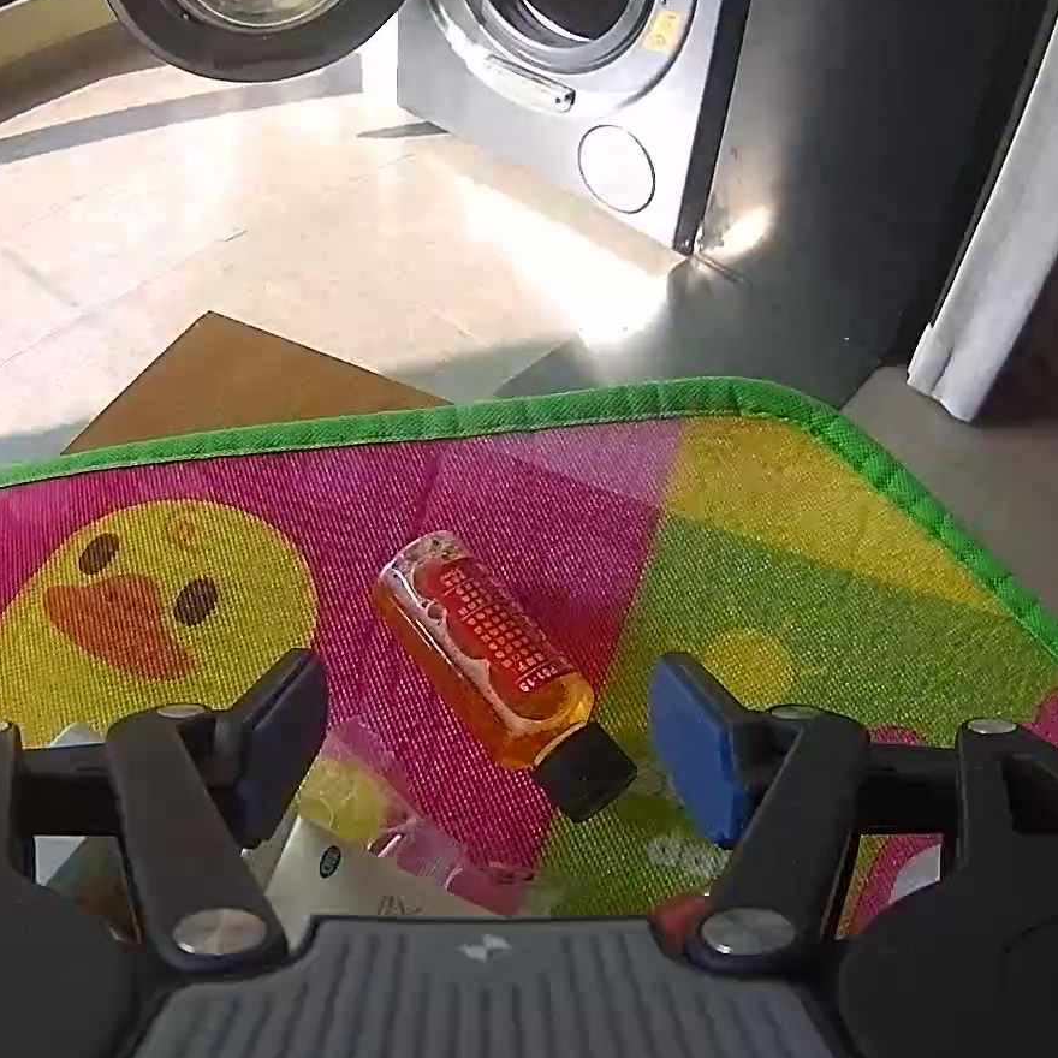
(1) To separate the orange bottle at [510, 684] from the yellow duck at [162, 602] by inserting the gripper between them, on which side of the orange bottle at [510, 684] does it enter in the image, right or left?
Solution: left
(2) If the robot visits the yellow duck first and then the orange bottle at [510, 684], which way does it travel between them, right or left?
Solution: right
